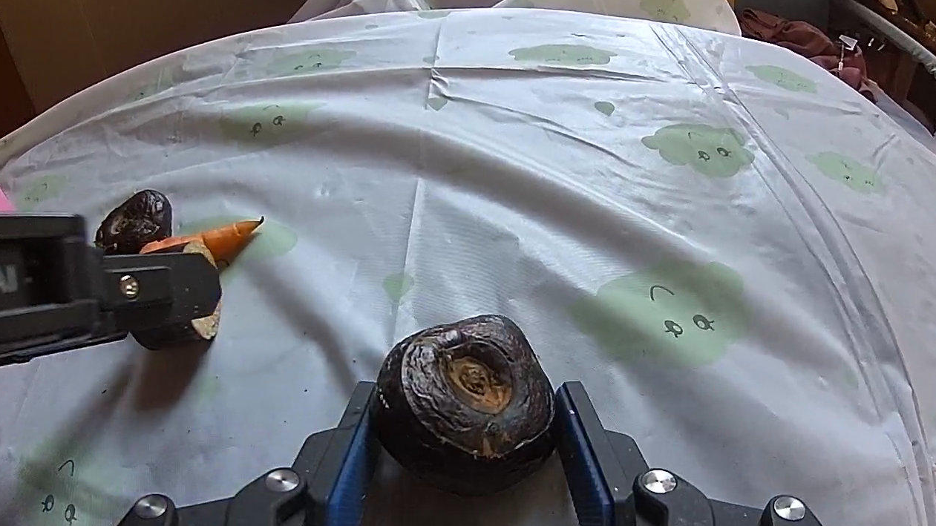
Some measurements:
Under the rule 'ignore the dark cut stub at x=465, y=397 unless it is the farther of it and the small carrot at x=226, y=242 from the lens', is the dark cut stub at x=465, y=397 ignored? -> yes
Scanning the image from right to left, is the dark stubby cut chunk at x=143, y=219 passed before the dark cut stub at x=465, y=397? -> no
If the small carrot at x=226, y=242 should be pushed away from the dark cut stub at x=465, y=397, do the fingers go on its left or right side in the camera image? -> right
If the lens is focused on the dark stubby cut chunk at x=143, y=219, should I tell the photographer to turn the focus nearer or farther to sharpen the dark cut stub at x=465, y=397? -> nearer
